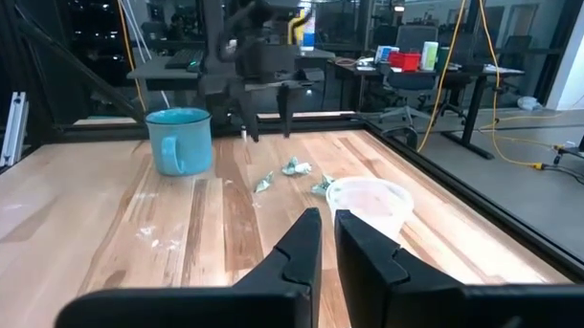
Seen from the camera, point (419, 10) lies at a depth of 3.49 m.
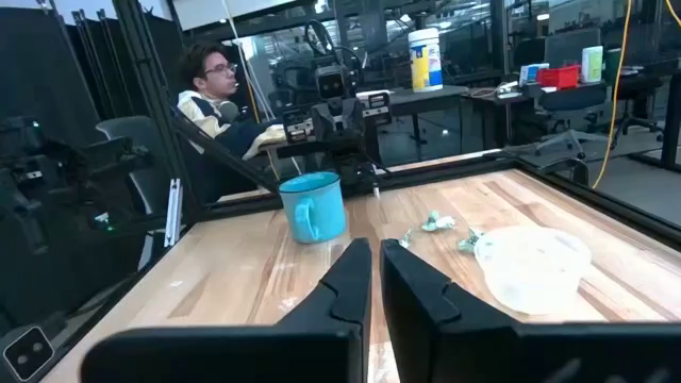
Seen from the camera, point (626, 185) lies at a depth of 2.43 m.
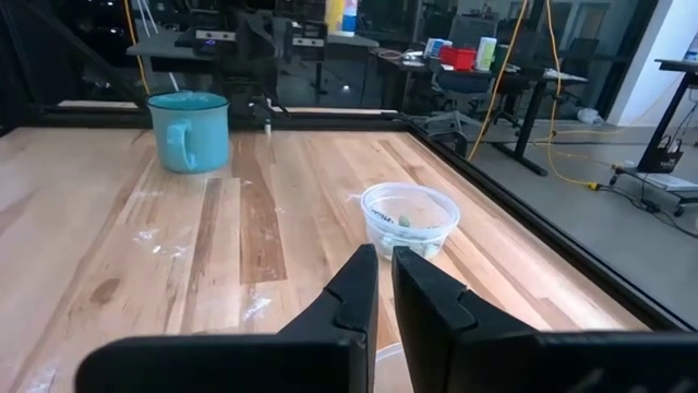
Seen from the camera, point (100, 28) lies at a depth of 3.00 m.
